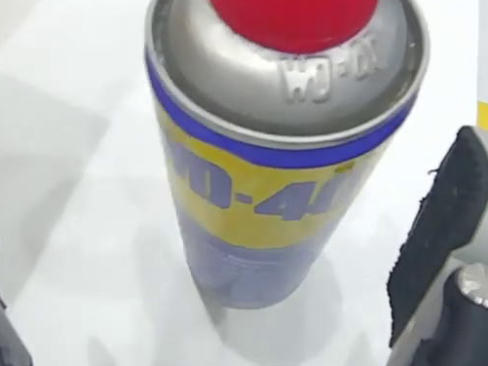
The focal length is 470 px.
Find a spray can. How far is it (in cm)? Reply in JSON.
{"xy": [287, 55], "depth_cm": 8.6}
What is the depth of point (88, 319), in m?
0.22
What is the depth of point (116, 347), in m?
0.21
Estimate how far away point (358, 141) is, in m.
0.09
